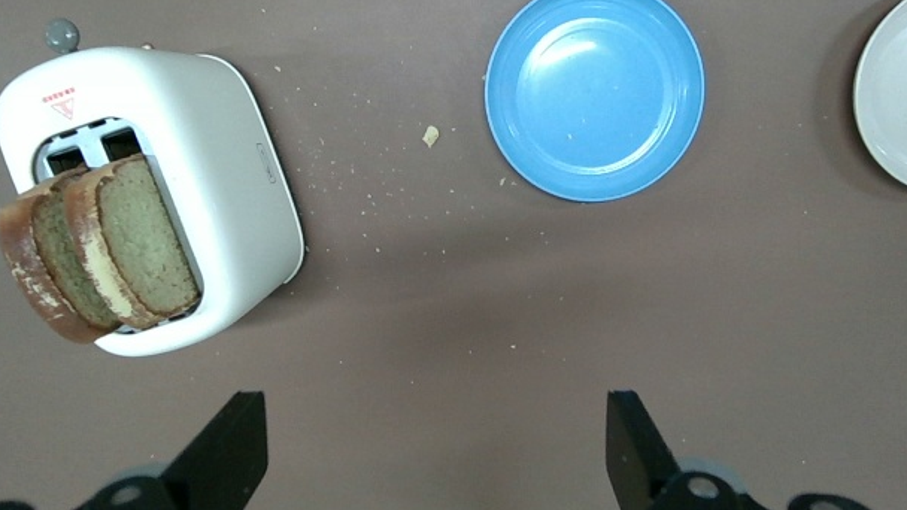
**is there a white toaster here
Answer yes or no.**
yes

**Locate a blue plate and estimate the distance from the camera (millimeters). If something is missing from the image, reply "none".**
(x=592, y=90), 534 millimetres

